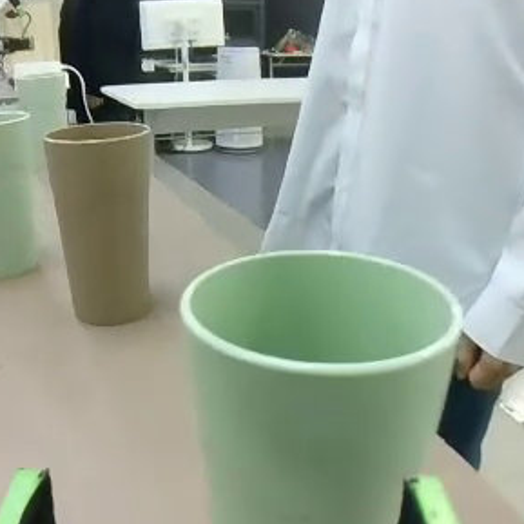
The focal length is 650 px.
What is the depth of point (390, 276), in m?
0.227
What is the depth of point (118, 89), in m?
2.303
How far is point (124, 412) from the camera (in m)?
0.427
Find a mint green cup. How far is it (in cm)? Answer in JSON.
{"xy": [289, 372], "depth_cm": 16.7}
